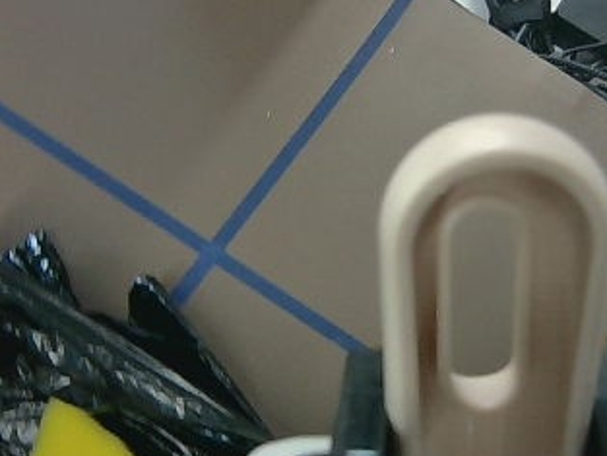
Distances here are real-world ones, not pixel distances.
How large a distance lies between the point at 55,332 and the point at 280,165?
0.181m

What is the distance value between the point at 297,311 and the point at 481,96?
0.652ft

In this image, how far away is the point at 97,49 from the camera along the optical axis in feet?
1.923

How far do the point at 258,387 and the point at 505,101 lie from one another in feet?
0.837

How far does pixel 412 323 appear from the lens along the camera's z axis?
0.132m

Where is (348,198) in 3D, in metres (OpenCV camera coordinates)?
(0.028, -0.018, 0.567)

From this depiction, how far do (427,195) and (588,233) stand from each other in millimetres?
23

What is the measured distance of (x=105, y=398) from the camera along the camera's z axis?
46.2 centimetres

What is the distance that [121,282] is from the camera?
0.537 metres

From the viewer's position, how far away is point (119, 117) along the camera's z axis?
572mm

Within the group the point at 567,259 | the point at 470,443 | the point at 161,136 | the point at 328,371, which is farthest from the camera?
the point at 161,136

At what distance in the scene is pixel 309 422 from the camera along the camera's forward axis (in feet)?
1.696

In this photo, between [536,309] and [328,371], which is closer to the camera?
[536,309]

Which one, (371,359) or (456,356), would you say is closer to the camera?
(371,359)

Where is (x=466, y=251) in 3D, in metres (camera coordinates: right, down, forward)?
(0.103, 0.015, 0.560)

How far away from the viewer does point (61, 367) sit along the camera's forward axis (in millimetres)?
465

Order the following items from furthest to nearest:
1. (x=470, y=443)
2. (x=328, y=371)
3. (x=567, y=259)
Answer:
1. (x=328, y=371)
2. (x=470, y=443)
3. (x=567, y=259)

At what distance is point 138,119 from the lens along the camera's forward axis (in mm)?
573

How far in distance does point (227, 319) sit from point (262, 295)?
2.4 centimetres

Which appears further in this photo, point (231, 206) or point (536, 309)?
point (231, 206)

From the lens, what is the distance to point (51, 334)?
0.455 m

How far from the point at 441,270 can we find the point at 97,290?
42.7 cm

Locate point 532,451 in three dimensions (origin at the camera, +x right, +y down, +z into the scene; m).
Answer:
(0.038, 0.037, 0.146)
